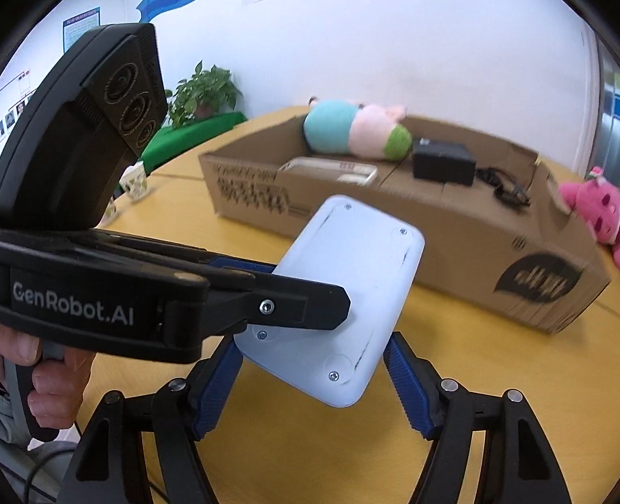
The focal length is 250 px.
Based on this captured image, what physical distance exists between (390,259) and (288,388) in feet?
0.356

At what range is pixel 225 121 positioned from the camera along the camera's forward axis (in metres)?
1.147

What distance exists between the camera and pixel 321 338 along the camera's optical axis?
0.320ft

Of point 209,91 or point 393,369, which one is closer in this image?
point 393,369

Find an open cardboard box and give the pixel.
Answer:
(432, 264)

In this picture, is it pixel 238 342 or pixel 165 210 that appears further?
pixel 165 210

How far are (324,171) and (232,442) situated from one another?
0.362 metres

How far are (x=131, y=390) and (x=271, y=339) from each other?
0.543ft

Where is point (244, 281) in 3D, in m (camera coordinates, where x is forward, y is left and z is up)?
(0.066, 0.018, -0.008)

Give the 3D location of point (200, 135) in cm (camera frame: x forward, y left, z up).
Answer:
(107.0, 55.4, 60.1)

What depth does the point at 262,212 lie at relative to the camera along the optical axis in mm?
257

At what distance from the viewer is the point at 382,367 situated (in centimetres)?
15.1

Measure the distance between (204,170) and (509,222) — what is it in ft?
1.306

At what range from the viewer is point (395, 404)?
131 mm

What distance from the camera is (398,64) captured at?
0.692 m

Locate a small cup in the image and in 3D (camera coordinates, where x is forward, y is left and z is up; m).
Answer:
[134, 184], at (0.416, 0.374, 0.152)

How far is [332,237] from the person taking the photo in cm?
11.8

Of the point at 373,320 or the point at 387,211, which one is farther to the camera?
the point at 387,211

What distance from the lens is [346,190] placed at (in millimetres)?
178

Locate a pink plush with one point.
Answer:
(596, 216)
